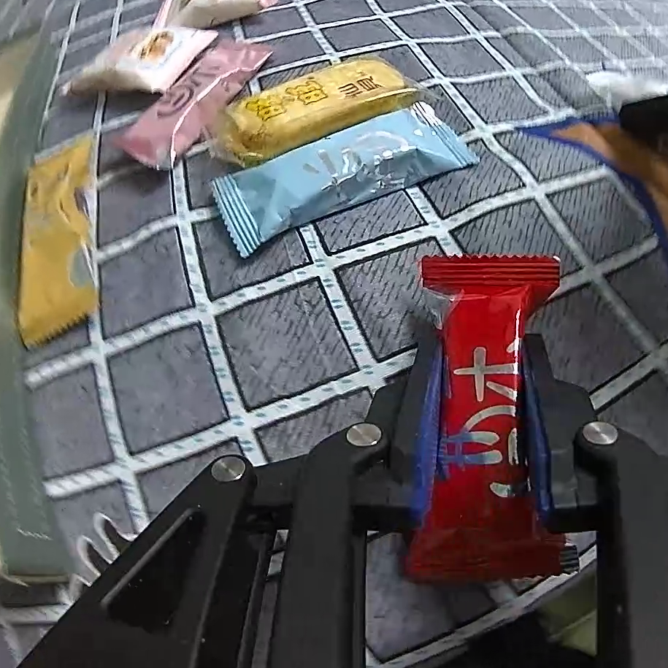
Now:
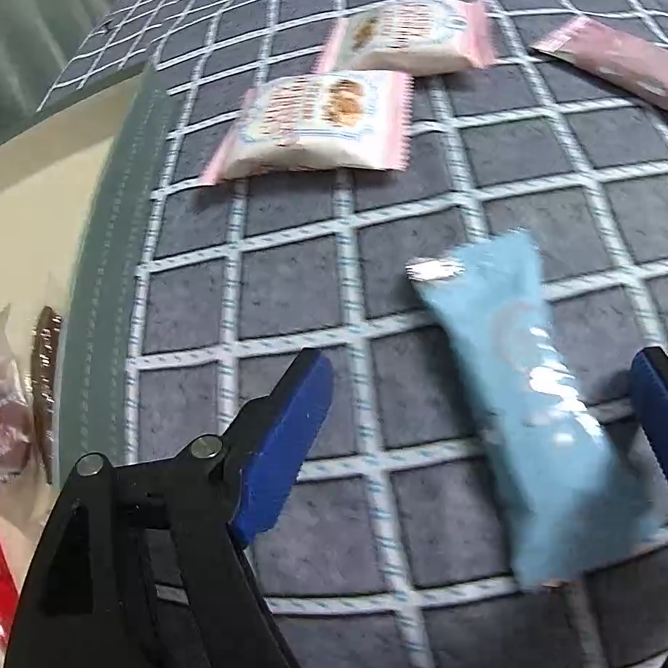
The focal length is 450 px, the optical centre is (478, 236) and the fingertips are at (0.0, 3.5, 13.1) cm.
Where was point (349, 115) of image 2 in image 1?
[154, 54]
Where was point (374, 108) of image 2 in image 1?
[175, 49]
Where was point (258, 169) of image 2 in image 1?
[97, 84]
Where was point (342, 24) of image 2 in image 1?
out of view
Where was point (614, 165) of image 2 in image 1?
[353, 47]
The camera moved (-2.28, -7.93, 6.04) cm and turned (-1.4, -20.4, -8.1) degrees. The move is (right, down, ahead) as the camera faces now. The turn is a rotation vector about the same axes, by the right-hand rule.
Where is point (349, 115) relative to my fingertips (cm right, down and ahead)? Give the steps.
Match in image 1: (154, 54)
Lens distortion: too large to triangulate
Estimated depth: about 15.4 cm
Right of the camera: about -4.7 cm
Down from the camera: about -4.4 cm
From the fingertips = (right, down, depth) - fingertips = (-4.7, -4.4, 15.4) - (0.0, 3.5, 13.1) = (-4.7, -7.9, 2.3) cm
Would closing now pinch that exact spot? no
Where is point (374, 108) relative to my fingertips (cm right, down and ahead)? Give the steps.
Match in image 1: (175, 49)
Lens distortion: too large to triangulate
Estimated depth: about 16.0 cm
Right of the camera: about -3.9 cm
Down from the camera: about -4.8 cm
From the fingertips = (right, down, depth) - fingertips = (-3.9, -4.8, 16.0) - (0.0, 3.5, 13.1) = (-3.9, -8.3, 2.9) cm
Would closing now pinch that exact spot? no
